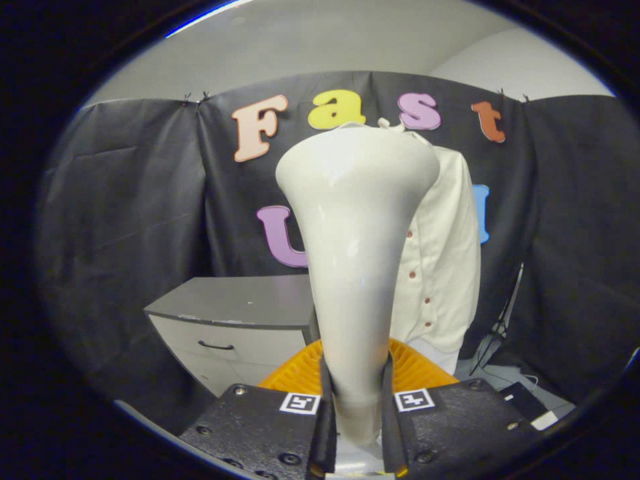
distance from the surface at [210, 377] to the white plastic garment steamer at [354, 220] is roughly 77.9 cm
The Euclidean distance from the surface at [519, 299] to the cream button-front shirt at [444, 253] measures 93.9 cm.
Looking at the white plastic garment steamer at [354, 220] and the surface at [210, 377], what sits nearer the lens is the white plastic garment steamer at [354, 220].
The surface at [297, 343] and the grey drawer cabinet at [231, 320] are 17.3 cm apart.
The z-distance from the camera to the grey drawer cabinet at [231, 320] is 45.9 cm.
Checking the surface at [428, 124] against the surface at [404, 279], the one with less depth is the surface at [404, 279].
